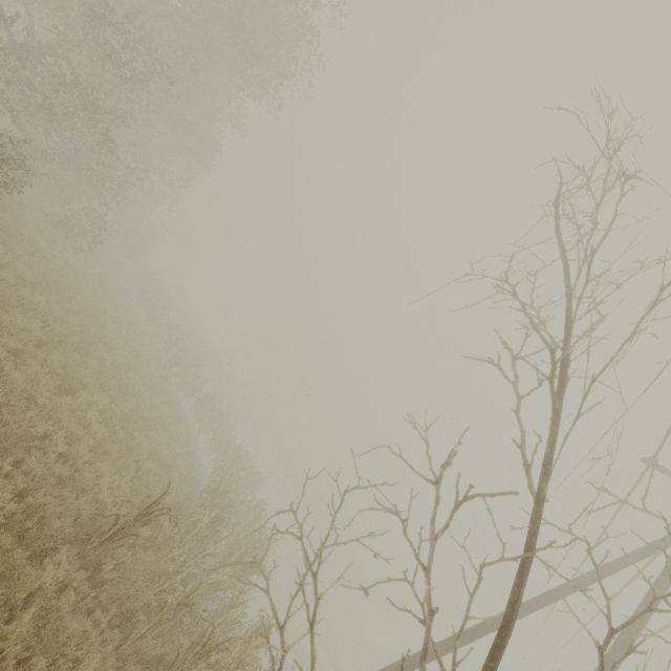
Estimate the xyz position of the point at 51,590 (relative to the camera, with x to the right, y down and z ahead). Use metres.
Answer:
(-4.35, 3.91, 5.14)

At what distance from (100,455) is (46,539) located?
349 cm

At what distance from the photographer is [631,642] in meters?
2.54

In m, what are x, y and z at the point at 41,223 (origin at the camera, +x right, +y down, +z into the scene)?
(-13.10, -4.97, 14.95)

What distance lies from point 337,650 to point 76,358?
21.0m

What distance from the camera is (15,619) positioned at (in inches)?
182

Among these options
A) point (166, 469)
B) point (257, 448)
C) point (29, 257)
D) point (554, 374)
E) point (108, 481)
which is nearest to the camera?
point (554, 374)

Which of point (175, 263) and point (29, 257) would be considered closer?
point (29, 257)

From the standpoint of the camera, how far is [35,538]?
5.52m

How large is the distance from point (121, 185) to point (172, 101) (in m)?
5.70

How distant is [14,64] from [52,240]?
6.58 metres

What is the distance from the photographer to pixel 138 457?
33.8ft

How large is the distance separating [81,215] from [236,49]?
10.9m

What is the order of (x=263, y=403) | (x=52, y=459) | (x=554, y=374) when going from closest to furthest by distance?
(x=554, y=374), (x=52, y=459), (x=263, y=403)

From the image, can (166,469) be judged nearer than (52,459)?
No

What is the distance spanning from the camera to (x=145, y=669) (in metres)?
6.22

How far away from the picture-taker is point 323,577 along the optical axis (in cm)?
2750

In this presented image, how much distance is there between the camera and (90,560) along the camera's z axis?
20.1 feet

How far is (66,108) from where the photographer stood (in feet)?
41.9

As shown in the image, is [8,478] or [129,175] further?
[129,175]

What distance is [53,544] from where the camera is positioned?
18.3 ft

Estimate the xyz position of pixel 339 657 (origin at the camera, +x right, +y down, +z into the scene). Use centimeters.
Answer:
(20, 1799, 1872)
